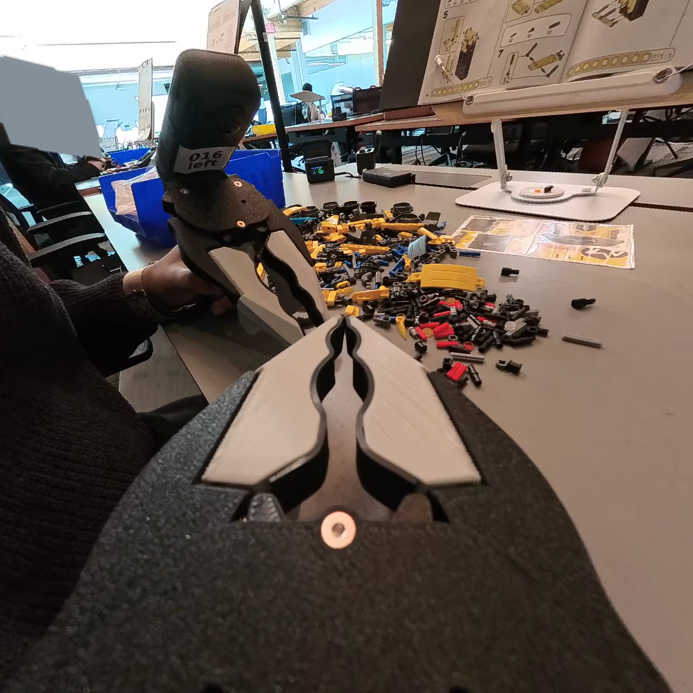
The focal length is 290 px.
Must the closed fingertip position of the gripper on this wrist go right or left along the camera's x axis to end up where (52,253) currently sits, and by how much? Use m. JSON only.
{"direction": "left", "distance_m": 0.843}

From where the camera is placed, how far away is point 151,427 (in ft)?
1.017

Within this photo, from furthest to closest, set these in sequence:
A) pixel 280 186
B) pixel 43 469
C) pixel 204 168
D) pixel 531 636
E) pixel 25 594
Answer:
pixel 280 186 > pixel 204 168 > pixel 43 469 > pixel 25 594 > pixel 531 636

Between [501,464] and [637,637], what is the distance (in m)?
0.106

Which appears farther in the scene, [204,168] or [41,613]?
[204,168]

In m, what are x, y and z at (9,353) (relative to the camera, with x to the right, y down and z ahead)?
(-0.175, 0.003, 0.151)

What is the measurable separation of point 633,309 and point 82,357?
0.426 m

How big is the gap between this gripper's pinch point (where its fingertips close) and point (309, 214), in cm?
44.6

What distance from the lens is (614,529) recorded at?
5.02 inches

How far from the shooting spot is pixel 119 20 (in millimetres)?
4006

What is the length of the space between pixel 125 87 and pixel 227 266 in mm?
6505

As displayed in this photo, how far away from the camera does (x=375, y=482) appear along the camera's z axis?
73 millimetres

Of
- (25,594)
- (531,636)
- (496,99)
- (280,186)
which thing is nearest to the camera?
(531,636)

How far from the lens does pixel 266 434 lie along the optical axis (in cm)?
7.5

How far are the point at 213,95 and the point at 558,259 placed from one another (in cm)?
34.5

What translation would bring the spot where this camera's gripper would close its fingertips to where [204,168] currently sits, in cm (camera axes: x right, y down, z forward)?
(-10.7, -12.0, 6.7)

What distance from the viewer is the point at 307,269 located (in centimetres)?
23.7

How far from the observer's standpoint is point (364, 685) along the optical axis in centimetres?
3.7

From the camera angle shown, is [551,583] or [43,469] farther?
[43,469]

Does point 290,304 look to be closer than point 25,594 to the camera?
No

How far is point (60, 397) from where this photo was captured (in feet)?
0.543

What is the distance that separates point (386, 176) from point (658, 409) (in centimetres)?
64.5

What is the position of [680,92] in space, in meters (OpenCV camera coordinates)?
(0.331, -0.251, 0.288)

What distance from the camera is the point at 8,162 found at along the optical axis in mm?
1744

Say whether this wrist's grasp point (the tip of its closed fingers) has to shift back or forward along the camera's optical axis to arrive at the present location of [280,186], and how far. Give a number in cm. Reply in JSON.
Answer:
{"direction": "forward", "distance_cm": 44.6}

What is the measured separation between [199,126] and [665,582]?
0.314 metres

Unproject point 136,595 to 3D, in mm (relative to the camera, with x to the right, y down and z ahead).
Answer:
(-32, 38, 45)
